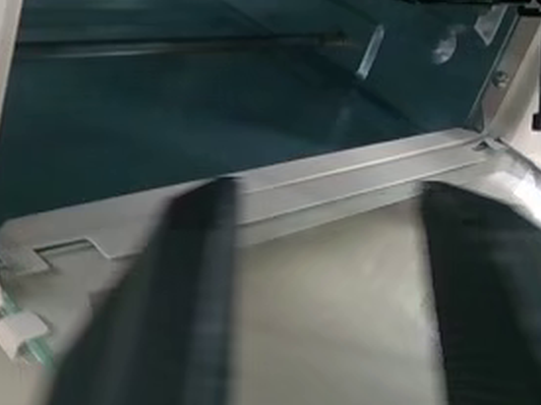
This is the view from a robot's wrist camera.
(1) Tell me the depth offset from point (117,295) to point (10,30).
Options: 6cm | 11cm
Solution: 6cm
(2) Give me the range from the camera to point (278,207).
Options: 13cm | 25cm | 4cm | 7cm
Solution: 25cm
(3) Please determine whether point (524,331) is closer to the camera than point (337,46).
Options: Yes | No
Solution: Yes
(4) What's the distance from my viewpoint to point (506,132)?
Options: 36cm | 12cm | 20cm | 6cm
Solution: 36cm
